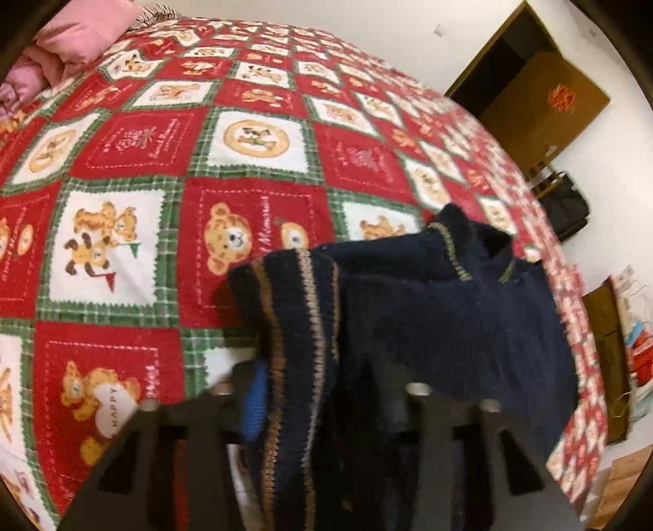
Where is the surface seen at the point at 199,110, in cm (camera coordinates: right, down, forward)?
(-10.4, -14.6, 16.3)

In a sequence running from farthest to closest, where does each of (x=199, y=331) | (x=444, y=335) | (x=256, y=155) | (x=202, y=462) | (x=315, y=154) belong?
1. (x=315, y=154)
2. (x=256, y=155)
3. (x=444, y=335)
4. (x=199, y=331)
5. (x=202, y=462)

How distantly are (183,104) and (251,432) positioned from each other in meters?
0.250

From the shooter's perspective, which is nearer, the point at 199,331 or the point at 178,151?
the point at 199,331

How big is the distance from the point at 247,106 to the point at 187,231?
14.9 centimetres

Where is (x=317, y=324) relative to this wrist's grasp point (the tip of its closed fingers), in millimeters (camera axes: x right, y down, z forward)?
(0, -16, -32)

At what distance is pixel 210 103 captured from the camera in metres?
0.172

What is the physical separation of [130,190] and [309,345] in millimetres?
139

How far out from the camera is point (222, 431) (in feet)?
0.197

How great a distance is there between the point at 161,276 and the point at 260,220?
0.065 metres

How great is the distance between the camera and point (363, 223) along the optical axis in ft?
0.562

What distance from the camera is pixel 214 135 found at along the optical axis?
0.154 metres

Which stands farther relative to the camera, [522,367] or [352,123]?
[352,123]

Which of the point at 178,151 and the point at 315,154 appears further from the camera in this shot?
the point at 315,154

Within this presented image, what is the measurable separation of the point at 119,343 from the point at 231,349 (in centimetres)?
5.8

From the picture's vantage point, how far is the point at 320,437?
94 mm

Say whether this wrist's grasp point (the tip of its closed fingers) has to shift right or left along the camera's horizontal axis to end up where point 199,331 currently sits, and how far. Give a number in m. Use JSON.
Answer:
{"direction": "left", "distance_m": 0.057}

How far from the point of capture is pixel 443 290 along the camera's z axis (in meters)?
0.138

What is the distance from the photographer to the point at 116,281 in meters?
0.096

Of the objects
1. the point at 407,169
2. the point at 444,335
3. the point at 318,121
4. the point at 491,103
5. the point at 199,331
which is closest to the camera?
the point at 199,331

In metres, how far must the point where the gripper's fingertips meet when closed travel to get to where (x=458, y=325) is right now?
0.085

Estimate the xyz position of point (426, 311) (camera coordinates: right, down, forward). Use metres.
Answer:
(0.059, 0.018, 0.128)

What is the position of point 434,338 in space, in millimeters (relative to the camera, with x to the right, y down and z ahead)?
(64, 33, 125)

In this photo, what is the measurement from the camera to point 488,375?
13.1 centimetres

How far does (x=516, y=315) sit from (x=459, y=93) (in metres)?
4.410

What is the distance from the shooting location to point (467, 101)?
2.613 metres

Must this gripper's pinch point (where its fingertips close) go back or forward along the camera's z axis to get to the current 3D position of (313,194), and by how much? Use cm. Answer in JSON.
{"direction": "forward", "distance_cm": 3.1}
